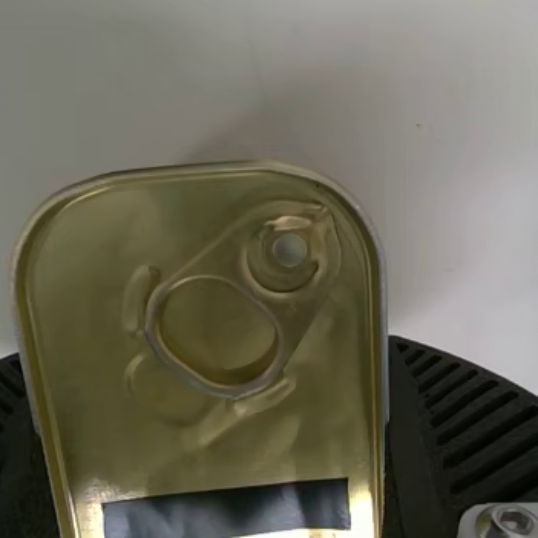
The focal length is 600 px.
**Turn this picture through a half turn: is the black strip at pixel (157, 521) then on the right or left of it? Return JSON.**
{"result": "right"}

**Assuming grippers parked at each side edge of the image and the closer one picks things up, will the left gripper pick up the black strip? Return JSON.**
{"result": "yes"}

